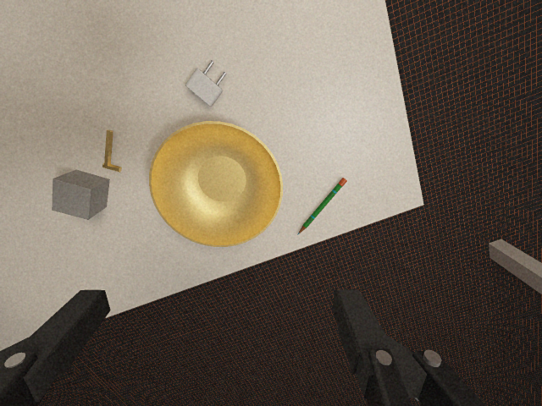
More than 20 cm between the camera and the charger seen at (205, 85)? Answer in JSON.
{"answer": true}
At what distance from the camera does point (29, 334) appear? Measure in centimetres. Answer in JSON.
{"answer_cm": 48.6}
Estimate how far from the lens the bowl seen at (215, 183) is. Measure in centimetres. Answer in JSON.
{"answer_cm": 38.0}
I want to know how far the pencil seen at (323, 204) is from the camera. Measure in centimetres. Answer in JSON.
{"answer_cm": 39.3}
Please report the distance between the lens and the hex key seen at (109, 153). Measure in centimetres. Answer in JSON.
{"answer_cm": 35.7}
